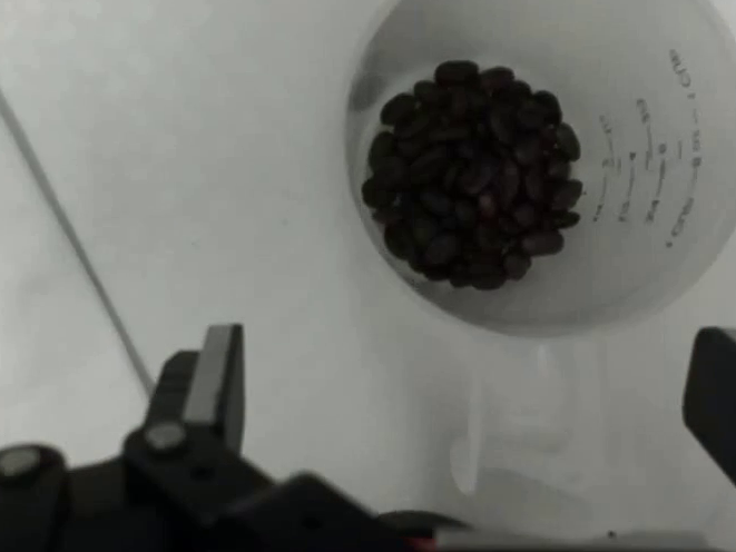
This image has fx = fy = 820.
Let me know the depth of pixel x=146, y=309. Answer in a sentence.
The camera is 0.249 meters from pixel x=146, y=309.
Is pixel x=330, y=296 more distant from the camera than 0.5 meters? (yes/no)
no
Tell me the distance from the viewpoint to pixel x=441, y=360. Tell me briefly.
0.258 meters.
